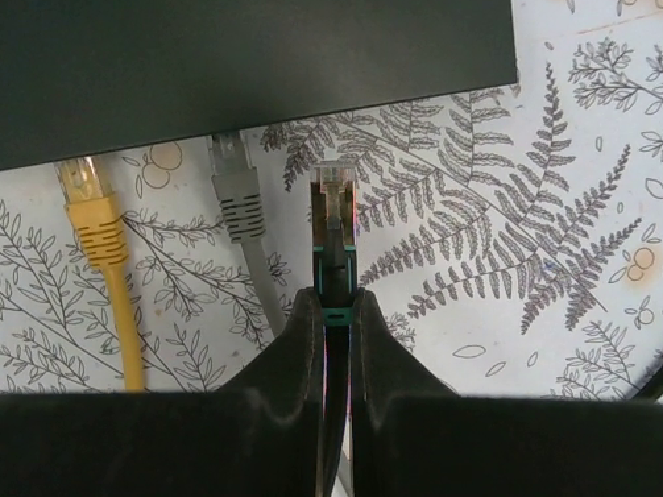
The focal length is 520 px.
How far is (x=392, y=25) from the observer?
14.0 cm

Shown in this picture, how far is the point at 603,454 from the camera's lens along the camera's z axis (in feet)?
0.105

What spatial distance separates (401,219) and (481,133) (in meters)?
0.040

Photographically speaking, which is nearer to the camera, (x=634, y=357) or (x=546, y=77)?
(x=546, y=77)

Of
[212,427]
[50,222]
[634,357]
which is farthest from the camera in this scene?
[634,357]

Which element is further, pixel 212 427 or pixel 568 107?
pixel 568 107

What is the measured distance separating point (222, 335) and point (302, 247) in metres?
0.042

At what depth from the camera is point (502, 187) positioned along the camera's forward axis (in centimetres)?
18.1

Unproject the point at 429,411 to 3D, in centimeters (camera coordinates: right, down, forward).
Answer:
(0.6, 1.1, 3.4)

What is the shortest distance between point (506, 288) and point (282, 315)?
83 millimetres

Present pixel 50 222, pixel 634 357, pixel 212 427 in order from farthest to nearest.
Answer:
pixel 634 357
pixel 50 222
pixel 212 427

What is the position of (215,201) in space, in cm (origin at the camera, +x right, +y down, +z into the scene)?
(-3.8, -1.6, 17.1)

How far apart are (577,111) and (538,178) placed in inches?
1.06

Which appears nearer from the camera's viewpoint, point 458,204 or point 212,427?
point 212,427

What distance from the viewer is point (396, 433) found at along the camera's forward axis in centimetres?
3.6

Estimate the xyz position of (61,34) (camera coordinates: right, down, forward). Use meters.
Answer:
(-0.069, -0.055, 0.132)

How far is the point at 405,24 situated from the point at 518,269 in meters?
0.098

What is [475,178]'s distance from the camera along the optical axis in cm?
17.9

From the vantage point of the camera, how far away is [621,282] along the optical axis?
0.641ft

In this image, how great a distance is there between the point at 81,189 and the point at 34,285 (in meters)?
0.043

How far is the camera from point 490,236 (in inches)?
7.28

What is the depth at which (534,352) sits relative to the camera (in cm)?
19.8

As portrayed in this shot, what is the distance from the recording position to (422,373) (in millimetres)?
87
